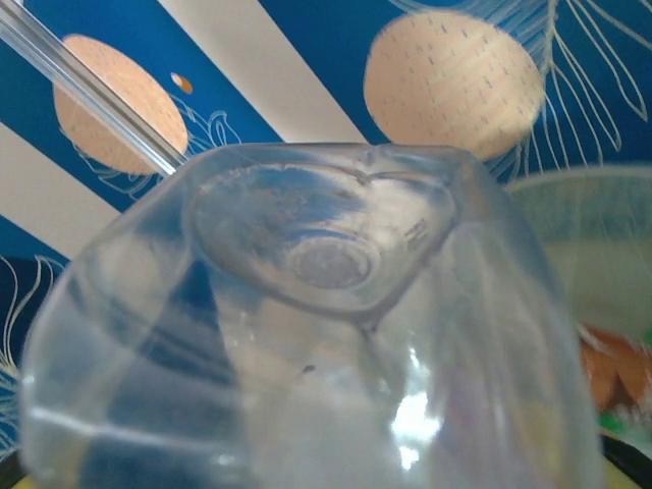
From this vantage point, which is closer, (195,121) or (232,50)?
(232,50)

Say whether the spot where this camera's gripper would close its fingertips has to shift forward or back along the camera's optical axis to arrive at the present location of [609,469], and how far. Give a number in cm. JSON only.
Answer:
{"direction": "back", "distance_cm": 3.9}

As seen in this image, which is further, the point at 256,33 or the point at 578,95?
the point at 256,33

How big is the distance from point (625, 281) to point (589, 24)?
227 millimetres

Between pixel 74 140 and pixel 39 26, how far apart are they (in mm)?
162

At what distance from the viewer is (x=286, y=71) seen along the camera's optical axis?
17.68 inches

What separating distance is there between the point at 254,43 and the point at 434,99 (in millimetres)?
206

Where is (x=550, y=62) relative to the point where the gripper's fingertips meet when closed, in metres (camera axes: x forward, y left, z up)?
(0.221, -0.178, 0.178)

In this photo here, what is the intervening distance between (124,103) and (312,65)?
15.55 inches

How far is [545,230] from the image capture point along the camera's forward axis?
369 millimetres

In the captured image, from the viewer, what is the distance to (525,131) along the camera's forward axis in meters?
0.373

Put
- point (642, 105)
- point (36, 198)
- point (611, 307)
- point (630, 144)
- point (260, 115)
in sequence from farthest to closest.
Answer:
1. point (36, 198)
2. point (260, 115)
3. point (611, 307)
4. point (630, 144)
5. point (642, 105)

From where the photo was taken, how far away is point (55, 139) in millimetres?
618

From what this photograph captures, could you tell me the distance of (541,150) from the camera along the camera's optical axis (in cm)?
38.1

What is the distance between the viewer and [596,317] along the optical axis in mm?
417

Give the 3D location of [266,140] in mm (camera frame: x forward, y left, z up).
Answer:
(569, 82, 148)

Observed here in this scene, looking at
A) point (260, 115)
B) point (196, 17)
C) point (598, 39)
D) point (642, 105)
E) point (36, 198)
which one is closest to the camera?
point (598, 39)

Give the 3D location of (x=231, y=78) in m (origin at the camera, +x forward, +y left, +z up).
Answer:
(0.500, 0.116, 0.208)

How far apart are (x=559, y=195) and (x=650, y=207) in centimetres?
6.3

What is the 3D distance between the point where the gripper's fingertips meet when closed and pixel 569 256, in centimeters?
36.9

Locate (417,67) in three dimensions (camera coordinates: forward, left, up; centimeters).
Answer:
(37.1, -8.7, 16.5)

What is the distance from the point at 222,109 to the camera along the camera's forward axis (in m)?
0.560

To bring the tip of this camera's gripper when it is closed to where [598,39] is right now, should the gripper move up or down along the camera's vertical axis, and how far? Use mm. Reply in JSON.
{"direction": "up", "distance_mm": 182}

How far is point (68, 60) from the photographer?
0.611 metres

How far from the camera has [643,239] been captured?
315 mm

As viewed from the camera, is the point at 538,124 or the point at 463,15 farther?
the point at 538,124

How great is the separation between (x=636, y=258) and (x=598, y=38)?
7.15 inches
